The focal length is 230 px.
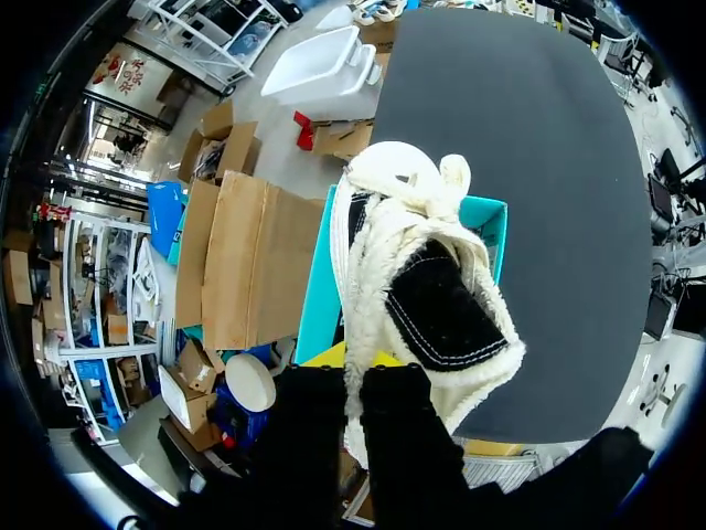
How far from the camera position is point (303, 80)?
606 millimetres

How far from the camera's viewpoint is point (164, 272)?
0.839 meters

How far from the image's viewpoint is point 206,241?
0.649 meters

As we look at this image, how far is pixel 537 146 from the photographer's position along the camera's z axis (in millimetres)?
300

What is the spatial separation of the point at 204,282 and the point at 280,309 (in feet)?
0.923

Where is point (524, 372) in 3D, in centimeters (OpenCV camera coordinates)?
(29.2, 19.5, 28.8)

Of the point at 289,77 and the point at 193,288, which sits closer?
the point at 193,288

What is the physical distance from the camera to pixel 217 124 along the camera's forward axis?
1399mm

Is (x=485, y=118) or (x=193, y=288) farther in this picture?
(x=193, y=288)

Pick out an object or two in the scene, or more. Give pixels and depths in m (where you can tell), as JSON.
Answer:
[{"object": "teal shoebox", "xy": [318, 304], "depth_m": 0.310}, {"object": "shoe", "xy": [414, 260]}]

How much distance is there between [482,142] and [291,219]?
0.562m

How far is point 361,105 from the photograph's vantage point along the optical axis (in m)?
0.751

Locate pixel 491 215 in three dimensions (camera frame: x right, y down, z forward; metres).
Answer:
(0.167, -0.054, 0.247)

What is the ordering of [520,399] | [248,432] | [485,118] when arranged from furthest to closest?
[248,432]
[485,118]
[520,399]

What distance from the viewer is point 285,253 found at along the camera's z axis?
0.693 m

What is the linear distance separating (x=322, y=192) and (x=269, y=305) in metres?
0.888

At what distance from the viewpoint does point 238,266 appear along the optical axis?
549 mm

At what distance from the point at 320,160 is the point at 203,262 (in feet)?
3.329
